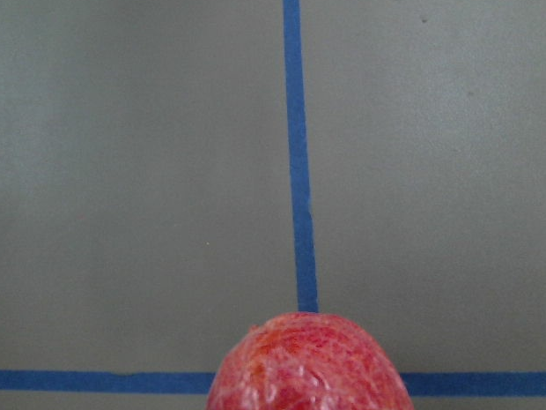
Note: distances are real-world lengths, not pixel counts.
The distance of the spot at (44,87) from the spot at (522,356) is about 31.0 cm.
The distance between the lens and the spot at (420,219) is 19.9 cm.
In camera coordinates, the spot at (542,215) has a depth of 18.8 cm.
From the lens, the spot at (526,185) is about 19.3 cm away.
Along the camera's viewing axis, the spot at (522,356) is 17.5 cm out.
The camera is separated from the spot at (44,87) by 26.8 cm.
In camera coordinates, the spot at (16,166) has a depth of 25.5 cm.
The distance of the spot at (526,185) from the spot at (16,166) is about 28.9 cm.
